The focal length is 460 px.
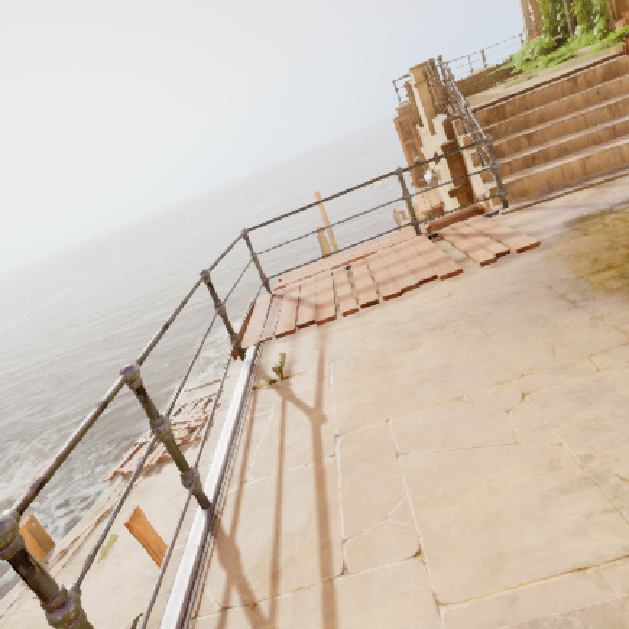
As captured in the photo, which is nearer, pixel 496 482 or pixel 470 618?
pixel 470 618

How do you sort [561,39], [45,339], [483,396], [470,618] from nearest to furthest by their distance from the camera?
[470,618] → [483,396] → [561,39] → [45,339]

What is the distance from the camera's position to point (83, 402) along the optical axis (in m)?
27.8

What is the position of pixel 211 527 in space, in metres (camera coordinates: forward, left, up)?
(2.63, 0.57, -1.16)

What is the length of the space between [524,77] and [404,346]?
31.8 ft

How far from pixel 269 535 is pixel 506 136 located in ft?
22.9

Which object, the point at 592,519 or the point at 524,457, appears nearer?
the point at 592,519

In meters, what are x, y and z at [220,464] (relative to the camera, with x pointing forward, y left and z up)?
(3.09, 0.62, -0.97)

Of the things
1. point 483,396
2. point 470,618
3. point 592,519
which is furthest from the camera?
point 483,396

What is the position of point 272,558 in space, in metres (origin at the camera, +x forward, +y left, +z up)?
(2.29, 0.20, -1.16)

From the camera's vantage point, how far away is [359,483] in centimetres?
253

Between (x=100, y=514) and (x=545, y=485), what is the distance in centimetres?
1263

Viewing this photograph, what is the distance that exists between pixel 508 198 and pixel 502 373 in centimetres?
412

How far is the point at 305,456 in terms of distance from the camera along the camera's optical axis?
9.57 feet

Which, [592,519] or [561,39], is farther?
[561,39]

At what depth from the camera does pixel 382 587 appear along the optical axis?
1953mm

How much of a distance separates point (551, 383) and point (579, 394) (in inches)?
6.6

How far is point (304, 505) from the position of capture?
2.54 m

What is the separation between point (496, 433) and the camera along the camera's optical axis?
98.1 inches

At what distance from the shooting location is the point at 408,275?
5.01 meters

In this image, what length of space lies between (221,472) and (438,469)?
4.54ft

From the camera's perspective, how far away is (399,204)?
4703 cm

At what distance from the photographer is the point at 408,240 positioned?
6.26m
